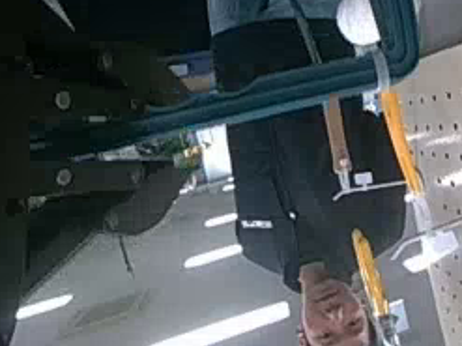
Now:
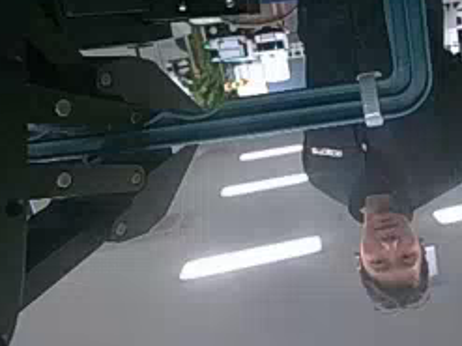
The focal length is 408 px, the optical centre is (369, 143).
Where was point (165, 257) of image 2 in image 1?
[120, 345]
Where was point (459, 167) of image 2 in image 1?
[389, 226]
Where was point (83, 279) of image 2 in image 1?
out of view
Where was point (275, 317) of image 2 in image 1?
out of view
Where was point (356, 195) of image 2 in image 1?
[291, 265]
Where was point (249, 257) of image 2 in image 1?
[212, 333]
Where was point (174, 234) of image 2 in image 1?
[131, 318]
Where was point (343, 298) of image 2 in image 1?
out of view
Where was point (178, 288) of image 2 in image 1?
out of view
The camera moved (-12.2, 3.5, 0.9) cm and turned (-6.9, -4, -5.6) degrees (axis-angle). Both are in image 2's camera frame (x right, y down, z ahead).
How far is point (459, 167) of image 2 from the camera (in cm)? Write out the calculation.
In image 1: (389, 226)
Lens distortion: small
Corrected for the turn = (389, 226) rotated by (6.9, 4, 5.6) degrees = (411, 179)
Shift in x = 411 − 459 = -48 px
Pixels from centre = 411 − 369 = 42 px
Depth = (focal length × move right − pixels from centre × move ahead) / shift = (408 × (-12.2) − 42 × 0.9) / (-48) = (-4977.6 − 37.8) / (-48) = -5015.4 / (-48) = 104.5 cm
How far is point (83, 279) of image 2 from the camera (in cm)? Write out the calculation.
In image 1: out of view, so can't triangulate
Estimated depth ≈ 356.3 cm
